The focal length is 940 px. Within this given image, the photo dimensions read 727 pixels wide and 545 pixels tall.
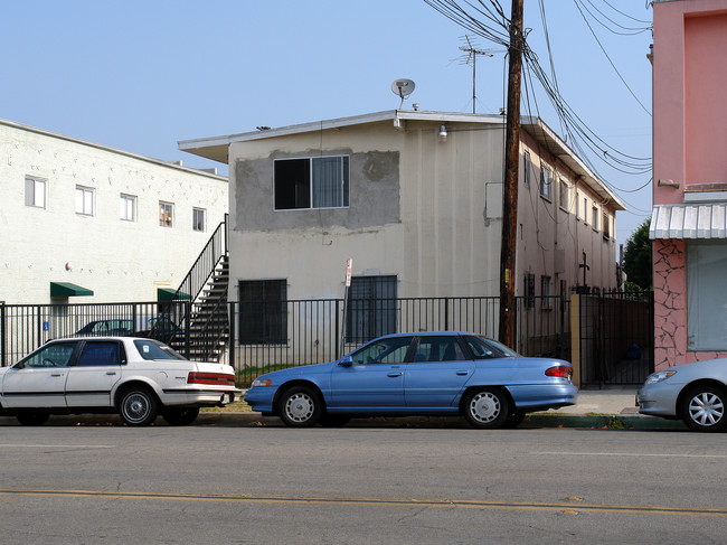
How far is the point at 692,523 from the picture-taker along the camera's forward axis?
686 cm

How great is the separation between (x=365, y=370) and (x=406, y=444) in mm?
2550

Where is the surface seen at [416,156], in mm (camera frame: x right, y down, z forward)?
(1268, -2775, 22359)

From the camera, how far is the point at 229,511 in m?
7.54

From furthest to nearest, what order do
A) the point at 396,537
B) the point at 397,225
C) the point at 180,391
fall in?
the point at 397,225 > the point at 180,391 > the point at 396,537

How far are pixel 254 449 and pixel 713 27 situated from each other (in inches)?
470

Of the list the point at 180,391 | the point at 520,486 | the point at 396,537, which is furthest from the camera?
the point at 180,391

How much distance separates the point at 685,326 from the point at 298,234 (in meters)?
10.00

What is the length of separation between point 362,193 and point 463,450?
41.3ft

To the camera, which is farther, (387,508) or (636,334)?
(636,334)

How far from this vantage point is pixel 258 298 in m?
23.9

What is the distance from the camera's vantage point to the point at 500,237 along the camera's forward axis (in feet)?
71.4

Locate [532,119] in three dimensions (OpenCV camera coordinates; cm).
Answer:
(397, -359, 2195)

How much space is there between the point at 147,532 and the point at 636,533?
3525mm

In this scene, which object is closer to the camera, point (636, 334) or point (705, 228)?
point (705, 228)

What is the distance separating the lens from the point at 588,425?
14648 millimetres

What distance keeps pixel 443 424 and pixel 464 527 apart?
26.8 feet

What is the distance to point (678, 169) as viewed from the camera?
57.0ft

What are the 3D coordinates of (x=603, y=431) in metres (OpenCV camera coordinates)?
(3.47, 2.30, 13.56)

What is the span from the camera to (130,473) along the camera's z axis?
9523 mm

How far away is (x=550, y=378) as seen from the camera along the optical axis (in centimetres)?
1343

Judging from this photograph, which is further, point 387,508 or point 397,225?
point 397,225

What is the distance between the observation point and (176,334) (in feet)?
74.5
